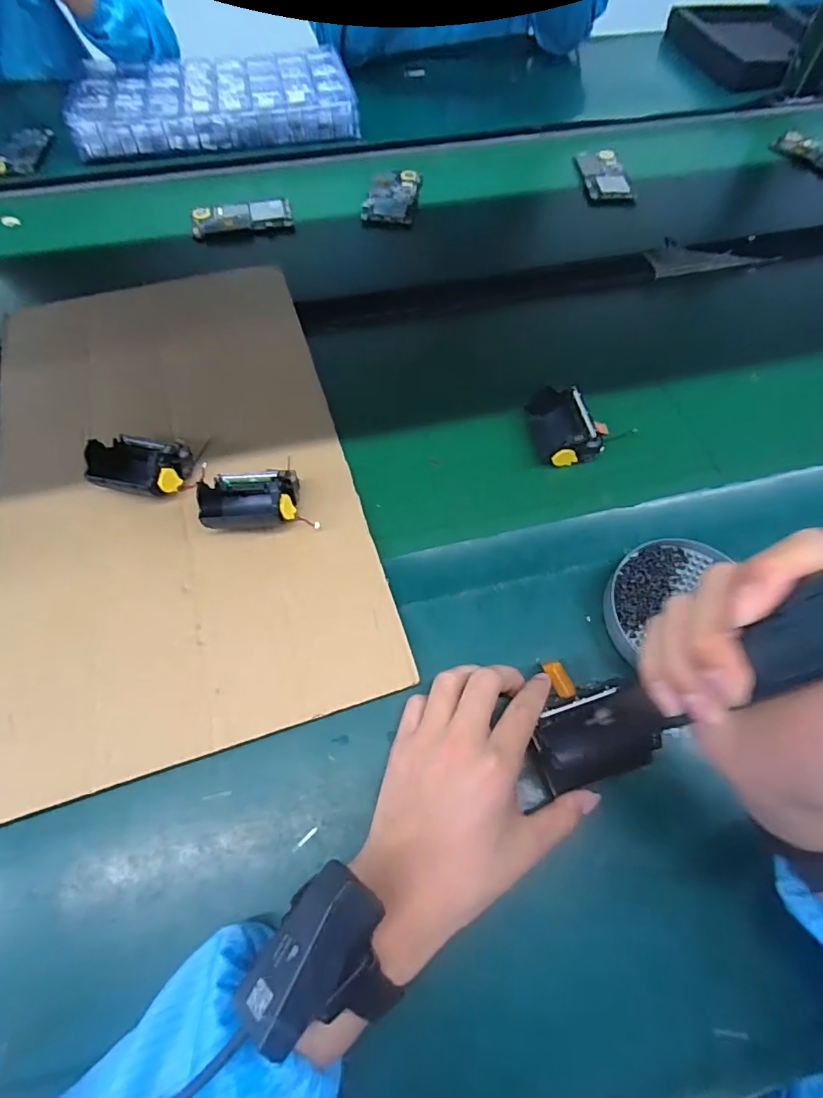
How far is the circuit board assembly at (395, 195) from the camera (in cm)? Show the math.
Opposite edges: (361, 203), (418, 203)
Real span ≈ 7.5 cm
Span in pixels = 418 - 361 = 57 px
Focal length ≈ 510 px
Depth = focal length × real span / span in pixels = 510 × 7.5 / 57 = 67.1 cm
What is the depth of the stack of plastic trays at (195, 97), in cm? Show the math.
Opposite edges: (63, 116), (355, 92)
Real span ≈ 43.2 cm
Span in pixels = √((355 - 63)² + (116 - 92)²) = 293 px
Depth = focal length × real span / span in pixels = 510 × 43.2 / 293 = 75.2 cm
